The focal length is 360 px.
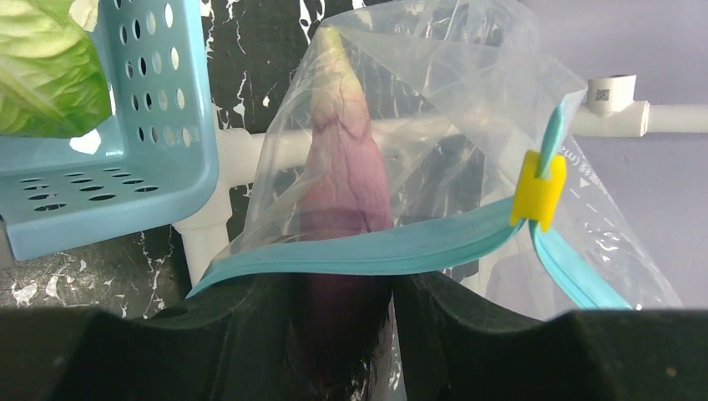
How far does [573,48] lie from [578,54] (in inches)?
0.41

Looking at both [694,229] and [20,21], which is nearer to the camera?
[20,21]

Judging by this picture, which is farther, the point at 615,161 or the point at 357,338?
the point at 615,161

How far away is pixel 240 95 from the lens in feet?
0.76

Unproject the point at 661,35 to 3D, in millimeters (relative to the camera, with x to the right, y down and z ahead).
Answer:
(386, -207, 438)

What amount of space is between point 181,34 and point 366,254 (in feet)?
0.34

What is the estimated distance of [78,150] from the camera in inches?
6.77

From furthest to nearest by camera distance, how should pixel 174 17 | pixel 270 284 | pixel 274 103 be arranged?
pixel 274 103 > pixel 174 17 > pixel 270 284

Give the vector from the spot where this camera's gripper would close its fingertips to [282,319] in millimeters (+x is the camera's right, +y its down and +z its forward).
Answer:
(-19, 21, -30)

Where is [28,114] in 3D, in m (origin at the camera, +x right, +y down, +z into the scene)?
(-0.113, -0.032, 0.127)

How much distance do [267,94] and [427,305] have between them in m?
0.20

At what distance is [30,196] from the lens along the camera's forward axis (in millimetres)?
128

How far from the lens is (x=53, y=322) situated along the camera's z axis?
0.107ft

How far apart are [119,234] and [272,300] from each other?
60mm

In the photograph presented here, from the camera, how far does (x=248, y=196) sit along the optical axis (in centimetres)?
24.8

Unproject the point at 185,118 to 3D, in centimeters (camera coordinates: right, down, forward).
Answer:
(-6.2, -3.3, 13.7)

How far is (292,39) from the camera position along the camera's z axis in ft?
0.83

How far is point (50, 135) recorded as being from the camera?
149mm

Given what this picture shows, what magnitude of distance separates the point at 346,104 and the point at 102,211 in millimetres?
89

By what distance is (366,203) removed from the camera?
0.413 ft

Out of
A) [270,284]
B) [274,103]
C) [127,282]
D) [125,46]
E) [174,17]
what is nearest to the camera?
[270,284]

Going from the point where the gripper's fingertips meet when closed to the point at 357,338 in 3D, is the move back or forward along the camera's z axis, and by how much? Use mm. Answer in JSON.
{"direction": "back", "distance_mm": 31}

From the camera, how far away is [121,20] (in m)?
0.16

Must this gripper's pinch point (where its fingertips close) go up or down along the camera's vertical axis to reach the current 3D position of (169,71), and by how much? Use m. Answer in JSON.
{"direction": "up", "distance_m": 0.069}

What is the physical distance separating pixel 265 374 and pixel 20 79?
0.403ft

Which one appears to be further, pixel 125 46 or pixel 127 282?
pixel 127 282

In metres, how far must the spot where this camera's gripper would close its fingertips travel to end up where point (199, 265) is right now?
0.10
